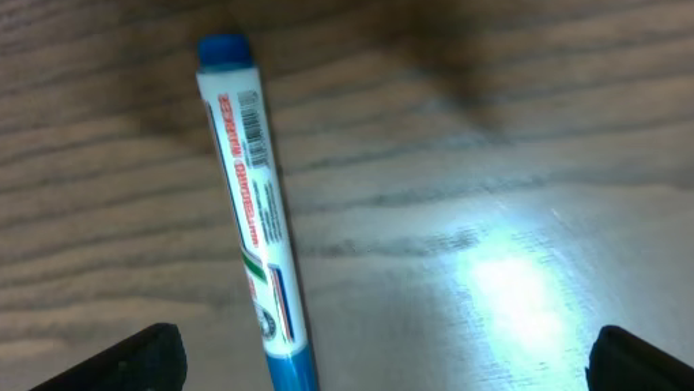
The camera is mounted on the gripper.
nearer item, pixel x=414, y=89 vs pixel x=25, y=247:
pixel x=414, y=89
distance from camera to pixel x=641, y=320:
150 mm
viewer distance to pixel x=551, y=89:
123 mm
